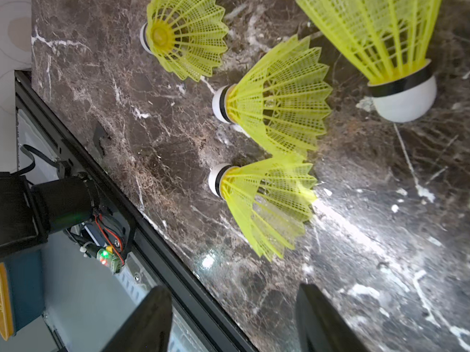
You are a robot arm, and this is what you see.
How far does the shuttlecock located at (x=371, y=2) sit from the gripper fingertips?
Around 12.1 centimetres.
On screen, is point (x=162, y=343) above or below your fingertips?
Below.
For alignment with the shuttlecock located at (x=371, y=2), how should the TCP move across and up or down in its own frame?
5.3 centimetres right / 9.7 centimetres up.
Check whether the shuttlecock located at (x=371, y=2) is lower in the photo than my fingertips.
No.
